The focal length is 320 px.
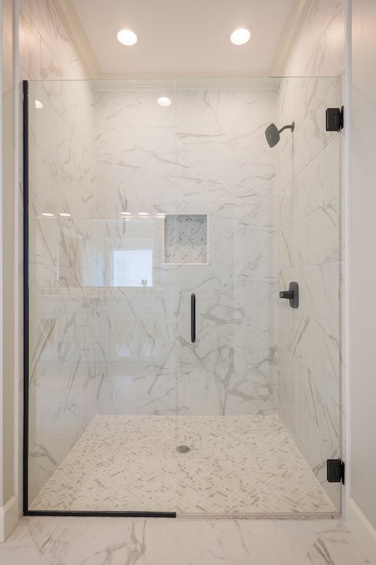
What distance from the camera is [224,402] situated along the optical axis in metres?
1.66

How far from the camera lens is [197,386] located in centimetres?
163

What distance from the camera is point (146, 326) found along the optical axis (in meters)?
1.82

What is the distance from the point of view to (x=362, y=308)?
1.26 meters

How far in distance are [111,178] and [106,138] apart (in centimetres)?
29

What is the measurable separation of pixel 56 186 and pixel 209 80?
96cm

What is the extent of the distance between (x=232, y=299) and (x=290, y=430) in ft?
2.47

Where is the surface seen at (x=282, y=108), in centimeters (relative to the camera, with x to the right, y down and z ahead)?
(46, -84, 155)

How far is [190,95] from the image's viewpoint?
1615 mm

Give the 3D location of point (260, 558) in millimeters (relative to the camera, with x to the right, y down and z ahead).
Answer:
(272, 1035, 1194)

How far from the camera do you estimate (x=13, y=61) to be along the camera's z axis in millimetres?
1385

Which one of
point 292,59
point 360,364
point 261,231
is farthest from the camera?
point 292,59

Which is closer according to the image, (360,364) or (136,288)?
(360,364)

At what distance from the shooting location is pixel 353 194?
1325mm

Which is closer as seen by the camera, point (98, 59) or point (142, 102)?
point (142, 102)

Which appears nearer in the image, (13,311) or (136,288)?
(13,311)

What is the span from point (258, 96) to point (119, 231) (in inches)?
38.9

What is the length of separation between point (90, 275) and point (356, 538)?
1.69 meters

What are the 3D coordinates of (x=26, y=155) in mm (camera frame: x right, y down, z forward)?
(-747, -585, 1470)

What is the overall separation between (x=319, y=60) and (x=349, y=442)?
183 cm

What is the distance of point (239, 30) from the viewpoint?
6.57ft

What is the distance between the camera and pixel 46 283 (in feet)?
5.31

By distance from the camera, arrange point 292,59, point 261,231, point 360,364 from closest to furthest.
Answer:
point 360,364, point 261,231, point 292,59
